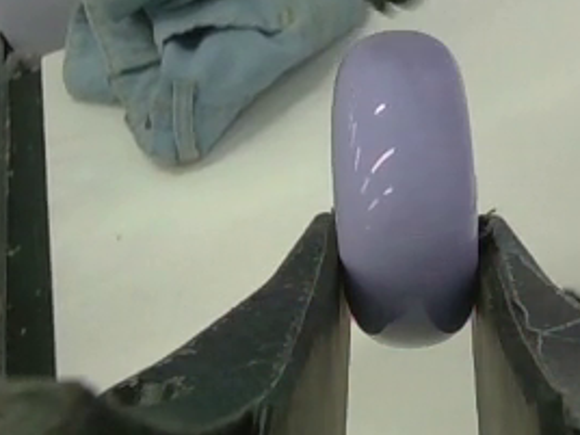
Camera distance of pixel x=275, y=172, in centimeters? about 57.5 centimeters
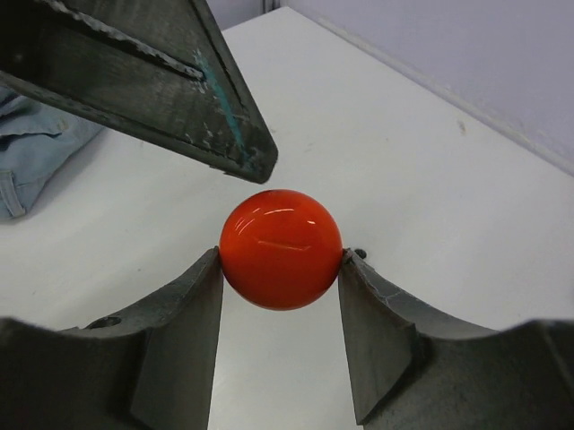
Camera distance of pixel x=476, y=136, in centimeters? about 52.3 centimeters
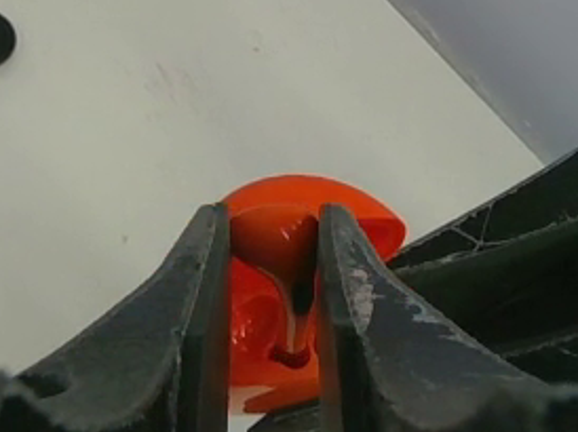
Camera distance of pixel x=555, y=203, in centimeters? about 19.7 centimeters
